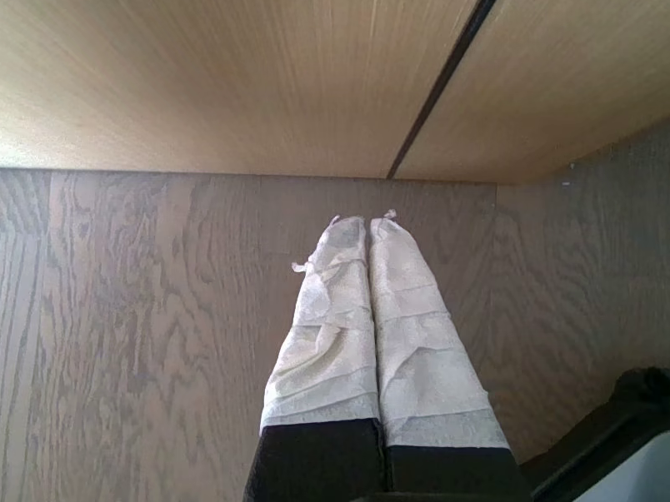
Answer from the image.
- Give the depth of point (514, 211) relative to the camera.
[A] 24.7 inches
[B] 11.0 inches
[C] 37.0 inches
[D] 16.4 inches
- [A]
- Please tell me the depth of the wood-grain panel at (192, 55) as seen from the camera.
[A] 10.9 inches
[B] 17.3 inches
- [A]
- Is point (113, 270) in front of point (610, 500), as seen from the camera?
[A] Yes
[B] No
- [B]
